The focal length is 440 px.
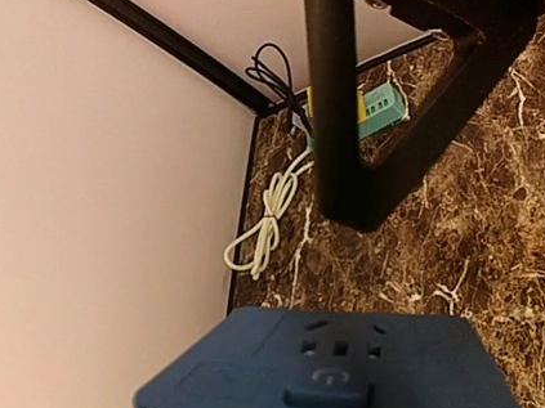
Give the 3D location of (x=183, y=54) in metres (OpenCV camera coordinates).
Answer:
(-0.170, -0.283, 0.798)

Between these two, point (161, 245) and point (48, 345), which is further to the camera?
point (161, 245)

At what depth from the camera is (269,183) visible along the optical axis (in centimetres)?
77.1

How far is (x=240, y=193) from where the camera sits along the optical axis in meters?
0.84

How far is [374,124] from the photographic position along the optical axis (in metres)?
0.62

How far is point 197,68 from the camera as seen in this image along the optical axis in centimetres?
83.1

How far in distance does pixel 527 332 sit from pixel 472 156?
226 mm

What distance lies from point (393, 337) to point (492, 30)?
0.264 ft

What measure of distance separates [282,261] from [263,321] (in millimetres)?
573

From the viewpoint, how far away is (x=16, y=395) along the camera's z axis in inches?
18.20

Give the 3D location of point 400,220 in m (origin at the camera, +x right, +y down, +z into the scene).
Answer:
(0.162, 0.021, 0.547)

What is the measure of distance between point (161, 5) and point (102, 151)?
0.29 meters

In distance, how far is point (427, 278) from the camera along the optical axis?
48.7cm

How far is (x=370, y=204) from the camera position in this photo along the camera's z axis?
9.7 cm

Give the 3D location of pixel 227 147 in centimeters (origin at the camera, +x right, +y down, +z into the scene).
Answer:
(-8.7, -10.9, 84.6)

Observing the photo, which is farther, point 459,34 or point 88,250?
point 88,250

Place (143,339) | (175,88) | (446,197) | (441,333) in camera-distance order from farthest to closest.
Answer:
1. (175,88)
2. (143,339)
3. (446,197)
4. (441,333)

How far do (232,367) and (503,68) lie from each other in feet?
0.31

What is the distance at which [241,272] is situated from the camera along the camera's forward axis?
0.72 m

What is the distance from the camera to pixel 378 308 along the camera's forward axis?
517 millimetres

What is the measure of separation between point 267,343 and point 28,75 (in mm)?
656

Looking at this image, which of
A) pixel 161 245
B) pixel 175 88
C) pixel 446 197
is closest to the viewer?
pixel 446 197
